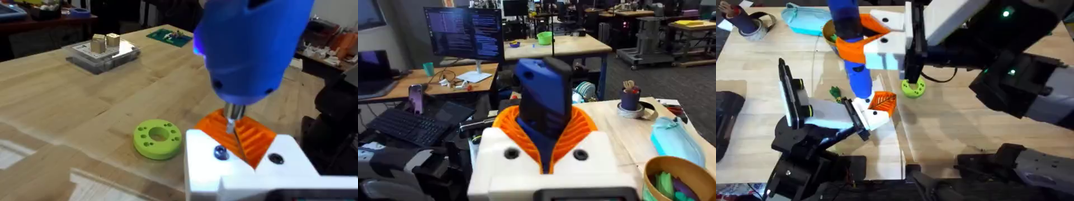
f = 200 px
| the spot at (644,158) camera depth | 21.7 in. |
